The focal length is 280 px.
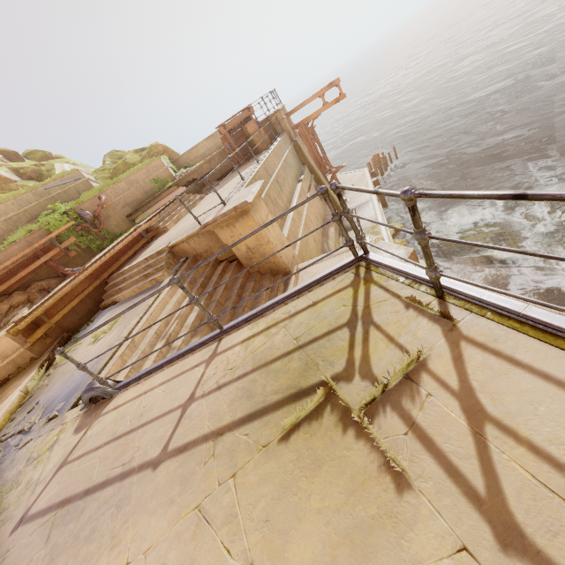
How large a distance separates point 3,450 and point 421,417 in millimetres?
6711

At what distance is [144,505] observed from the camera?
7.95ft

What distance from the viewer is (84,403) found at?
426 centimetres

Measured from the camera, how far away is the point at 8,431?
5523 millimetres

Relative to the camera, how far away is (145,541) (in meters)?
2.16

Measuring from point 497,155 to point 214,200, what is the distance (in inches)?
744

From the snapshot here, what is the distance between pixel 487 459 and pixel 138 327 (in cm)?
637

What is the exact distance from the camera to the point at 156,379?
3.93 m

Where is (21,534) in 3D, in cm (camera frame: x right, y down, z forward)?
(-275, 266, 298)

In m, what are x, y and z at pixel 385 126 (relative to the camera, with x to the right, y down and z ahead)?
(14.07, -21.32, 38.66)

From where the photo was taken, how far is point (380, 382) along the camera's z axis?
79.9 inches

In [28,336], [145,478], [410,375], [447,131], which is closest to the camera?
[410,375]

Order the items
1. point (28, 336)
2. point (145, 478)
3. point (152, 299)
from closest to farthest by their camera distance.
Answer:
point (145, 478) → point (152, 299) → point (28, 336)

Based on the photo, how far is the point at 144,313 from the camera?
261 inches

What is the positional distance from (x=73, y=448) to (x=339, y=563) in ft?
12.7

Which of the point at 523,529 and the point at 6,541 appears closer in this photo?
the point at 523,529

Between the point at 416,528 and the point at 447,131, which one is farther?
the point at 447,131

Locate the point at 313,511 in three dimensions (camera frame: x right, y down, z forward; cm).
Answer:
(19, 140, 172)

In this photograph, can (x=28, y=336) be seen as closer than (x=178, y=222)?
Yes

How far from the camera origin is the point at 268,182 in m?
10.7

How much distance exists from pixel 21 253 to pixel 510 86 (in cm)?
3777

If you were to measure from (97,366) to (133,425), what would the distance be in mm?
2854

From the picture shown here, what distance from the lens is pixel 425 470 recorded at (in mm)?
1583
